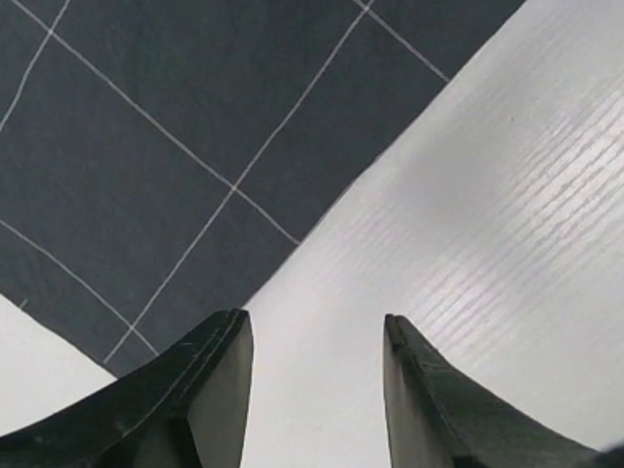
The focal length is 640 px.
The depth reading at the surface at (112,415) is 8.4 centimetres.
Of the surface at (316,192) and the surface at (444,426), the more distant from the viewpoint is the surface at (316,192).
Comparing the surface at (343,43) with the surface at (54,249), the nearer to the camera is the surface at (343,43).
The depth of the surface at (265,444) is 30.3 centimetres.
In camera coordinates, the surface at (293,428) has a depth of 29.7 centimetres.
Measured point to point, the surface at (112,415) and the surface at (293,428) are 22.5 centimetres apart.
